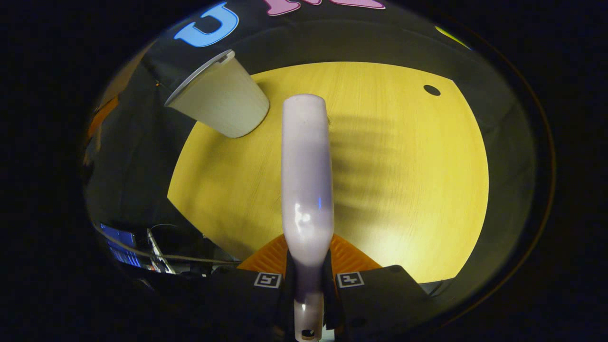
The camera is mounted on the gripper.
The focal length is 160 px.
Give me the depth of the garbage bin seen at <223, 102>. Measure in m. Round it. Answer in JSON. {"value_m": 0.23}
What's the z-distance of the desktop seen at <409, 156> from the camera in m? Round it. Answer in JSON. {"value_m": 0.22}
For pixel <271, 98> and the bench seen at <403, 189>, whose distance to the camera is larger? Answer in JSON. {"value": "pixel <271, 98>"}
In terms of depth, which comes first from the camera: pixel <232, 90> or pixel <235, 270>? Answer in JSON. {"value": "pixel <235, 270>"}
